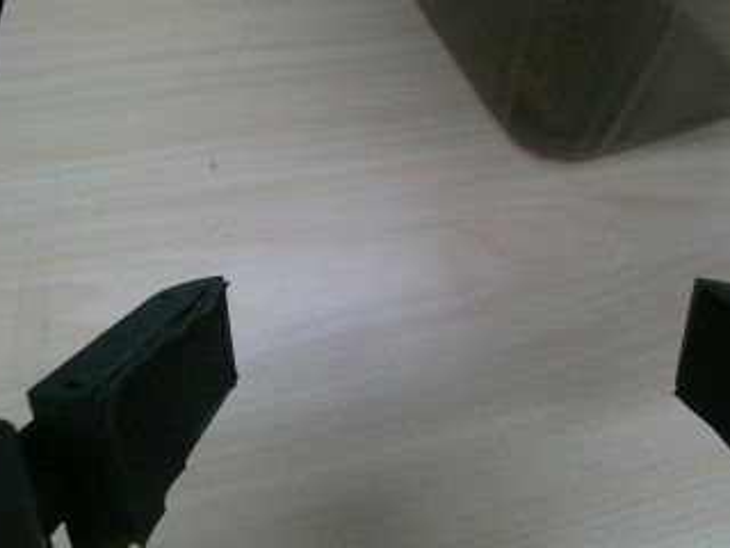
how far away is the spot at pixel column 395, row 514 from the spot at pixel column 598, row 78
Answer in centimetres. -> 14.8cm
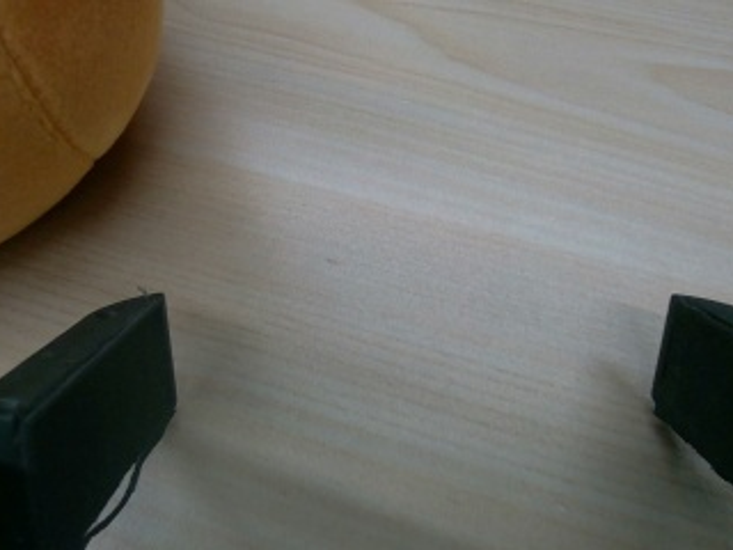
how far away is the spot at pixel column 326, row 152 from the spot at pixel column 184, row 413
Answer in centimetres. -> 7.1cm
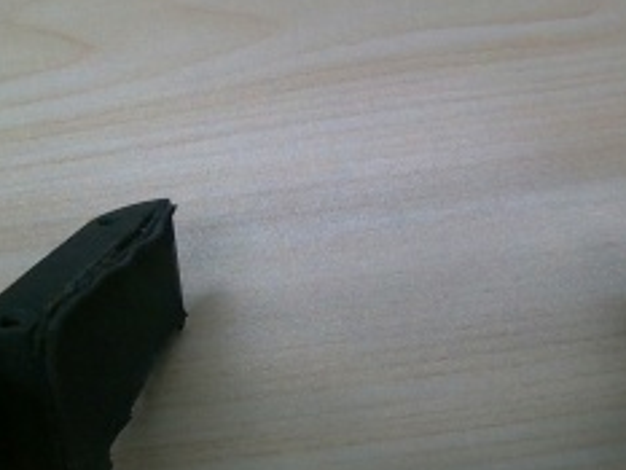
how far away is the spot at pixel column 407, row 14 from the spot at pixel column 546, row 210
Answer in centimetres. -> 5.6cm
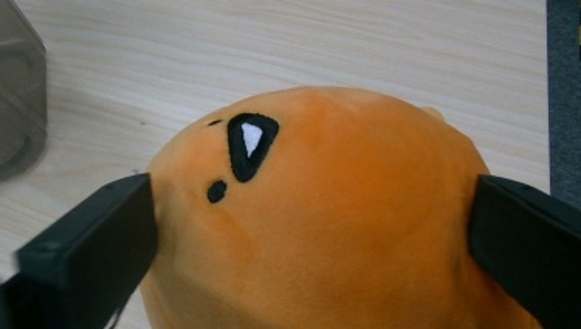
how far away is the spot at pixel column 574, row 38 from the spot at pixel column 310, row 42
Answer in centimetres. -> 126.0cm
